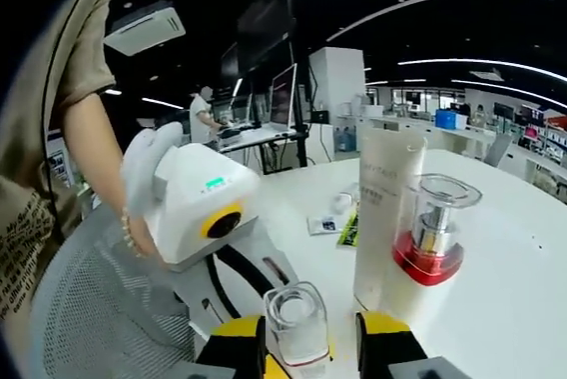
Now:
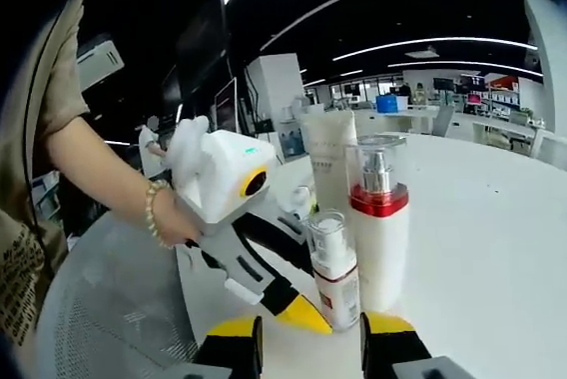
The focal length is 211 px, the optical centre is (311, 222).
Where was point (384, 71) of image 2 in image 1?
[447, 85]
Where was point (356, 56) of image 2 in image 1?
[422, 64]
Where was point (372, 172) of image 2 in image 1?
[432, 230]
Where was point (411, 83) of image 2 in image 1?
[472, 103]
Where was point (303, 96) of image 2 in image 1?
[364, 94]
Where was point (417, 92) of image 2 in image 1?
[477, 113]
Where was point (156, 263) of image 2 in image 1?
hidden
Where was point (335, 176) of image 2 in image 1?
[384, 211]
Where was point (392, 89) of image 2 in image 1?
[453, 105]
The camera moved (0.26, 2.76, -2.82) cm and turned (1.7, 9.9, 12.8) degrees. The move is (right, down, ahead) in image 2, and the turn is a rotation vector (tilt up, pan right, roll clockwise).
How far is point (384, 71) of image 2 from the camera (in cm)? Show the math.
In image 1: (447, 85)
Lens distortion: too large to triangulate
Estimated depth ≈ 422.2 cm
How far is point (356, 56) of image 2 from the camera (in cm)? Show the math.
In image 1: (422, 64)
Lens distortion: too large to triangulate
Estimated depth ≈ 412.9 cm
